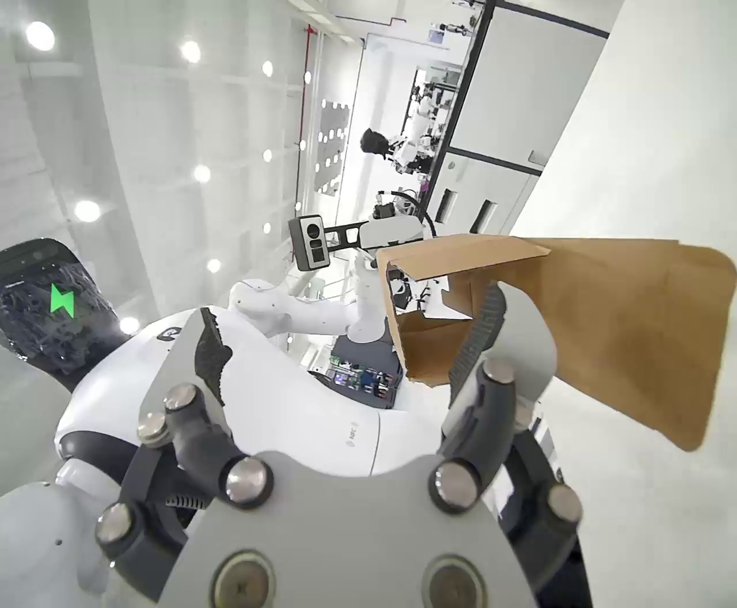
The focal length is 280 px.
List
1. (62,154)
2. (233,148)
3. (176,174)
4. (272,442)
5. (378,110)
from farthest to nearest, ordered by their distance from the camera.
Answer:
(378,110), (233,148), (176,174), (62,154), (272,442)

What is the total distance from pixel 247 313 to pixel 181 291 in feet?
13.377

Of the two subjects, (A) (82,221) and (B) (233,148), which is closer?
(A) (82,221)

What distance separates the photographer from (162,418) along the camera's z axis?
77 millimetres

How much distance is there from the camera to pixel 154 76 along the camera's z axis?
282.3cm

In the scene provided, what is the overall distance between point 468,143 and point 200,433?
37.71 inches

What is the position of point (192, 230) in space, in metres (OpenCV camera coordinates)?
(-2.316, -0.941, 3.881)

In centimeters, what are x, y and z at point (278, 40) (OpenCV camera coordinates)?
(-136.3, -459.6, 469.5)

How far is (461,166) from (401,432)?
0.797 meters

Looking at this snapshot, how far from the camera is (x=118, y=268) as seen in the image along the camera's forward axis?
297.4 centimetres

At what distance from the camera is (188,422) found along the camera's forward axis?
70 mm

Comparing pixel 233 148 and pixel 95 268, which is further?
pixel 233 148

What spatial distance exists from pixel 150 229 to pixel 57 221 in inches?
39.05

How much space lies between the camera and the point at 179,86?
10.341 ft

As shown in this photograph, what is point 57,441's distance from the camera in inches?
12.49

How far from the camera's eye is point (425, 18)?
4.848 meters

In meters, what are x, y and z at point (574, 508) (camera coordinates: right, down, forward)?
(0.056, 0.054, 0.065)

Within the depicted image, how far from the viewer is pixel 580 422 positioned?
11.84 inches

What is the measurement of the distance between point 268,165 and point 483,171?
17.625ft

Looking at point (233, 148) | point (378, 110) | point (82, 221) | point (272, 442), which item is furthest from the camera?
point (378, 110)

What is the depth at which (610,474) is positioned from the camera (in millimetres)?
241

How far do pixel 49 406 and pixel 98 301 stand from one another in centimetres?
316.1

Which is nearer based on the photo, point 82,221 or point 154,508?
point 154,508
